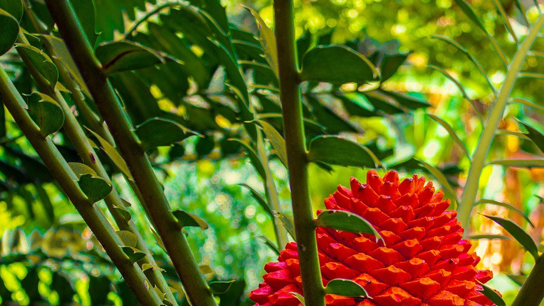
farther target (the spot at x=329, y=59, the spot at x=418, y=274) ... the spot at x=418, y=274
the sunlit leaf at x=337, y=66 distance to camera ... 757 mm
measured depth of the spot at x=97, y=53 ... 766 mm
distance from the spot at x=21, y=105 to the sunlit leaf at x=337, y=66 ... 344 mm
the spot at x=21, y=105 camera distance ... 849 mm
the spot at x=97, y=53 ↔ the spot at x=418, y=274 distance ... 436 mm
